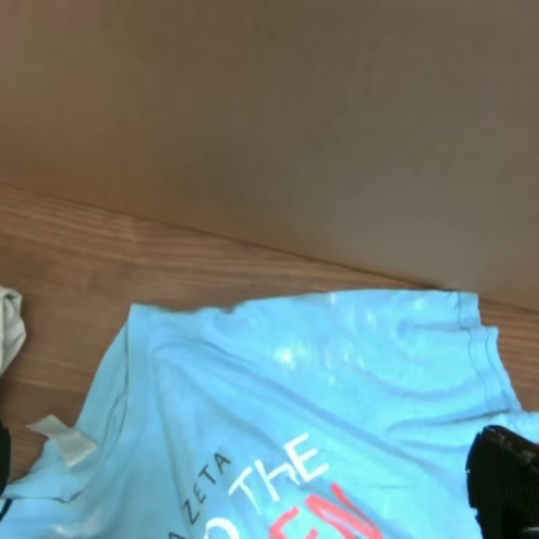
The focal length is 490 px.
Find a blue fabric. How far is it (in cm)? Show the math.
Position in the image: (286, 412)
Edges: (81, 414), (536, 414)
Apparent size = 536 - 81 = 455 px
Real size ≈ 38.9 cm
Depth = focal length * real size / apparent size = 490 * 38.9 / 455 = 41.9 cm
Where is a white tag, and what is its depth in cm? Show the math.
Position in the image: (72, 443)
Edges: (44, 417), (84, 458)
Apparent size = sqrt((84 - 44)^2 + (458 - 417)^2) = 57 px
Real size ≈ 4.6 cm
Depth = focal length * real size / apparent size = 490 * 4.6 / 57 = 39.5 cm
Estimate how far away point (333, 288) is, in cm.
45.5
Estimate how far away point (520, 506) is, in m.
0.08
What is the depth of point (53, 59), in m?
0.27
